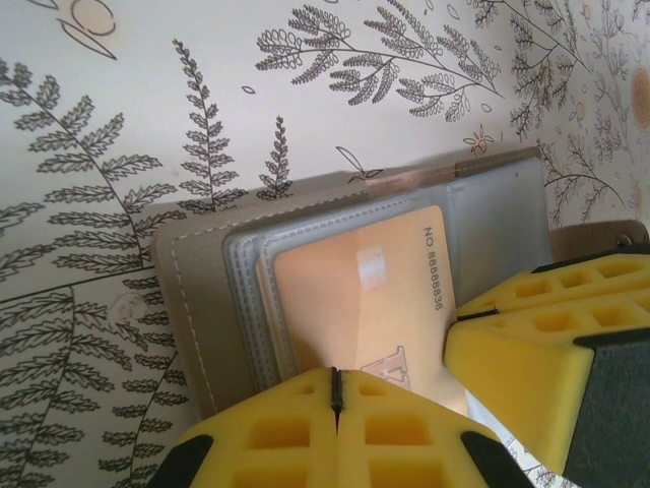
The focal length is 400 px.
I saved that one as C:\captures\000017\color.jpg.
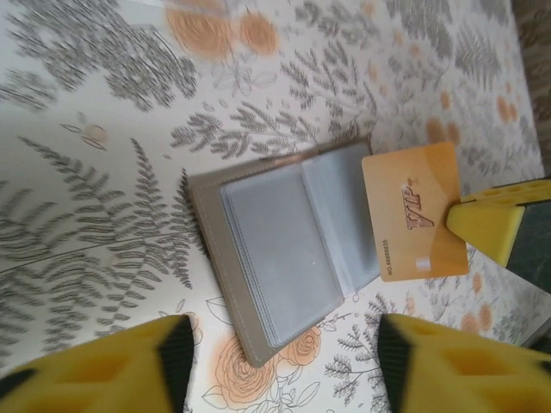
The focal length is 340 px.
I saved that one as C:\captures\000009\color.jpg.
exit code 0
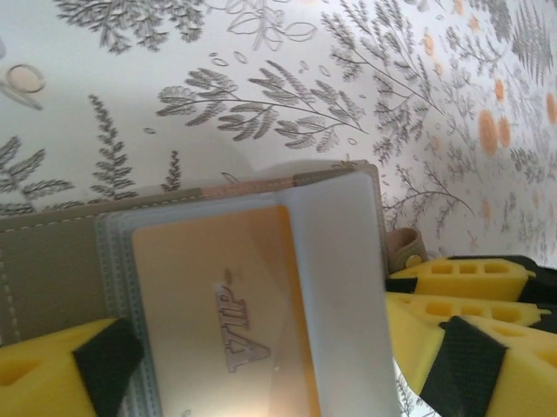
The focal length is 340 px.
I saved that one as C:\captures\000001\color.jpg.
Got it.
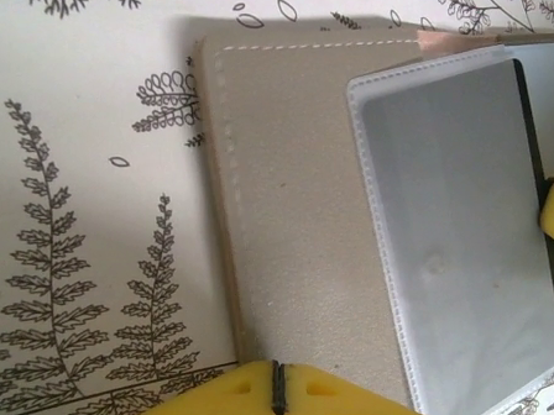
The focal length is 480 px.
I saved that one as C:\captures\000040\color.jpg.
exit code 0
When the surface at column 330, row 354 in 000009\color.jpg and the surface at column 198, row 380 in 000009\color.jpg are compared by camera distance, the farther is the surface at column 330, row 354 in 000009\color.jpg.
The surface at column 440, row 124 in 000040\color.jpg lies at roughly 5 in from the camera.
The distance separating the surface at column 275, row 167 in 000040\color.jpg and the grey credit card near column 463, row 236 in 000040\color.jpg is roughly 2 in.
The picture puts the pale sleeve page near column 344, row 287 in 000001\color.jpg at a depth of 6 in.
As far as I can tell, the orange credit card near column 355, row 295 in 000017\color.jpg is 4 in from the camera.
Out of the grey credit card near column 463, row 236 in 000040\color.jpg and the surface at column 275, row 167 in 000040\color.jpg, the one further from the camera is the grey credit card near column 463, row 236 in 000040\color.jpg.
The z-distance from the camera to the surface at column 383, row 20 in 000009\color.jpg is 12 in.
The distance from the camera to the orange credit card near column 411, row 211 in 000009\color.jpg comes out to 8 in.
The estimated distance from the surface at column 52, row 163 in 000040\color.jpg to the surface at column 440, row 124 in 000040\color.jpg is 3 in.
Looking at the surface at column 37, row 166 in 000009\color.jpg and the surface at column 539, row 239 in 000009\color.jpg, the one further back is the surface at column 539, row 239 in 000009\color.jpg.
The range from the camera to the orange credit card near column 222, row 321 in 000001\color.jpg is 4 in.
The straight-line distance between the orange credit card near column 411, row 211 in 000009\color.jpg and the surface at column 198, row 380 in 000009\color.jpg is 6 in.
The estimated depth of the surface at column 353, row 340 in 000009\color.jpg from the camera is 9 in.
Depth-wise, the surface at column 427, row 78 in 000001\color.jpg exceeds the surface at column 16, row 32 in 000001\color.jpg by 5 in.
